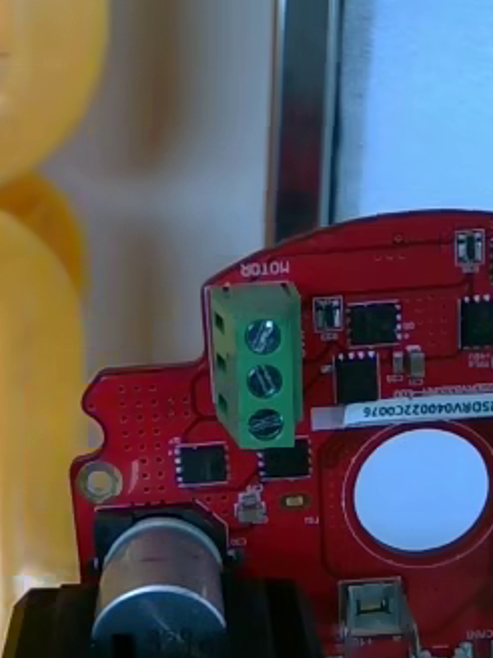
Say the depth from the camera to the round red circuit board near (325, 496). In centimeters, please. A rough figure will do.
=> 12 centimeters
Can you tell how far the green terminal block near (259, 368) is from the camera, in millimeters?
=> 104 millimeters
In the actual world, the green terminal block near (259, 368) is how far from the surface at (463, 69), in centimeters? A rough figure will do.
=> 12 centimeters
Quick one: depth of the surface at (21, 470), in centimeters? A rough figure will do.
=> 15 centimeters
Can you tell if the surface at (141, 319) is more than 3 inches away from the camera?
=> yes
